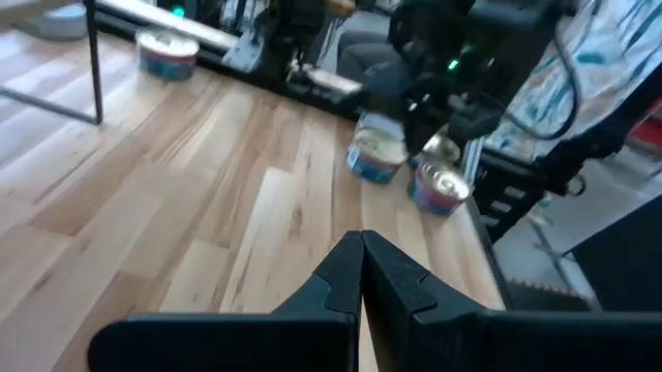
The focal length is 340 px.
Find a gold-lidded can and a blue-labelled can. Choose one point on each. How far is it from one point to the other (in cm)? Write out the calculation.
Gold-lidded can: pixel (440, 190), depth ≈ 46.5 cm
Blue-labelled can: pixel (169, 50), depth ≈ 48.5 cm
Difference in the image plane ≈ 43.9 cm
Depth difference = 48.5 − 46.5 = 2.0 cm
Distance = √(difference in the image plane² + depth difference²) = √(43.9² + 2.0²) = 43.9 cm
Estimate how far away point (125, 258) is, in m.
0.281
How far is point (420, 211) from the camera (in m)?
0.482
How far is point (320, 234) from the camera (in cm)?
38.2
